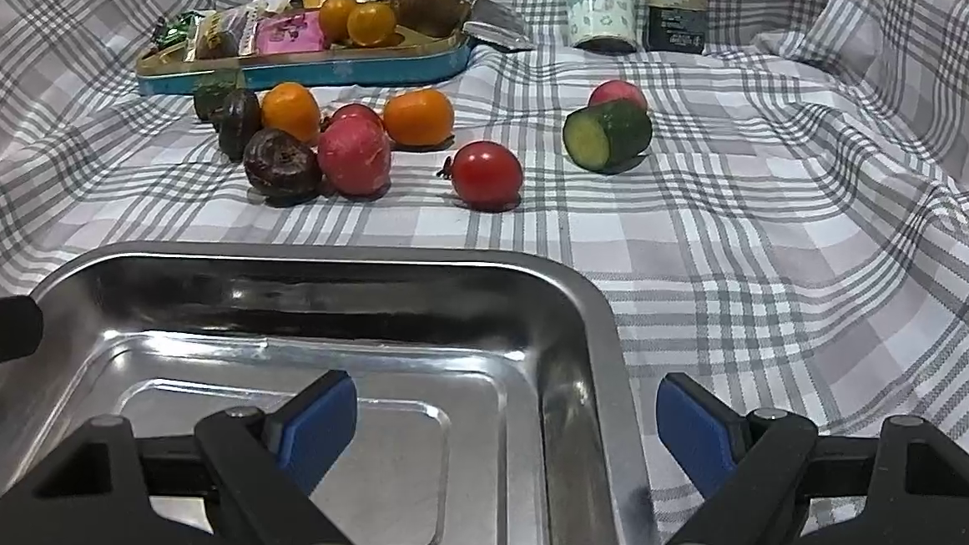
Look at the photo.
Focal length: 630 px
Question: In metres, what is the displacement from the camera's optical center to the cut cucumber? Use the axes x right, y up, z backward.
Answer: (0.050, 0.053, -0.337)

